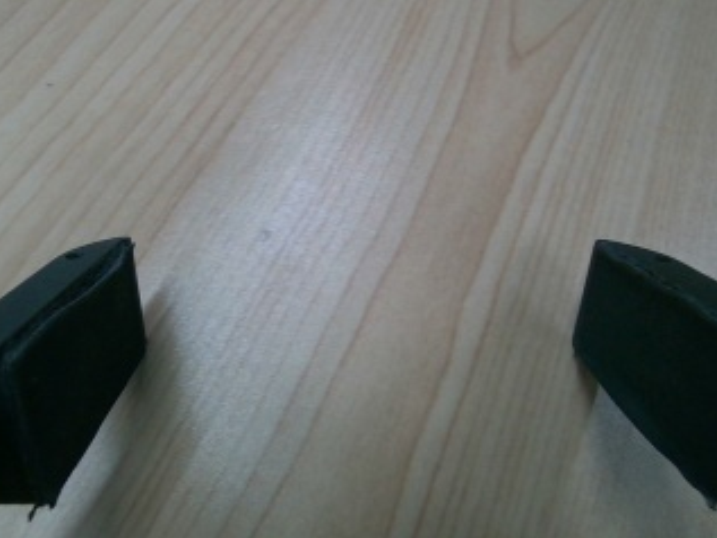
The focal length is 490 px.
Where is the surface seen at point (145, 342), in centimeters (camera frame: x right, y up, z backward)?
(-4.3, -1.5, -9.6)

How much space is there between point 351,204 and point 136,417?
0.207 ft

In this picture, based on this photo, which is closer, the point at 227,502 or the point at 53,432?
the point at 53,432

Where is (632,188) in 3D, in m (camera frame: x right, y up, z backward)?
(0.065, 0.019, -0.120)

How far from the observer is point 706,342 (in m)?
0.067

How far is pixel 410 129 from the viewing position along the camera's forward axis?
12.3 cm

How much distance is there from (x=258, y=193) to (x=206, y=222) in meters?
0.014

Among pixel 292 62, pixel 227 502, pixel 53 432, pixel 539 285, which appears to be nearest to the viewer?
pixel 53 432

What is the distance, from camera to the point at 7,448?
57 millimetres

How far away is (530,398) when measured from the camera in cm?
9.8

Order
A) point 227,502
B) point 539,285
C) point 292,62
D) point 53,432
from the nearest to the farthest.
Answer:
point 53,432 → point 227,502 → point 539,285 → point 292,62

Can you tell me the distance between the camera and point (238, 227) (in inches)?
4.28

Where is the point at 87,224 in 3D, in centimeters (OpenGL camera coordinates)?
(-6.1, 1.0, -10.6)

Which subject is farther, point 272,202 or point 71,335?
point 272,202

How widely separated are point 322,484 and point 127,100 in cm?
10.2

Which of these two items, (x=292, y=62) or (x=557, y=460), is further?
(x=292, y=62)

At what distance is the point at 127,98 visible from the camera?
12.1cm

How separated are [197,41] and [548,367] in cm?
11.9

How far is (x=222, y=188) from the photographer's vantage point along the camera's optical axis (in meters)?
0.112

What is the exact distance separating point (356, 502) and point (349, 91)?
3.78 inches

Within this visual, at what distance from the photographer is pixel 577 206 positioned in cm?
11.7

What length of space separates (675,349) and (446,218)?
0.175 feet

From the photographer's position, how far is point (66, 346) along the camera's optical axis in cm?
6.5
